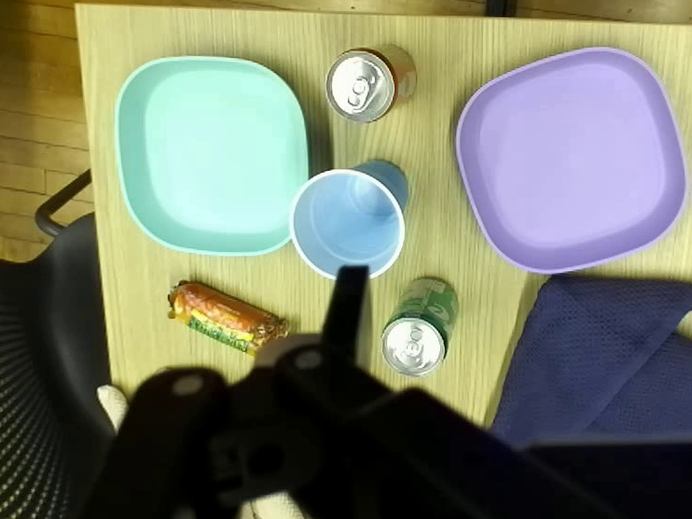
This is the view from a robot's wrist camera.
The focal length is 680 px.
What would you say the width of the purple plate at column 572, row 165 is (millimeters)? 184 millimeters
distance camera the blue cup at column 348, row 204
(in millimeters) 607 millimeters
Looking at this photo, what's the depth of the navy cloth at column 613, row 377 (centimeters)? 61.4 centimeters
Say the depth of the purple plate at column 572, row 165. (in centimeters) 61.0 centimeters
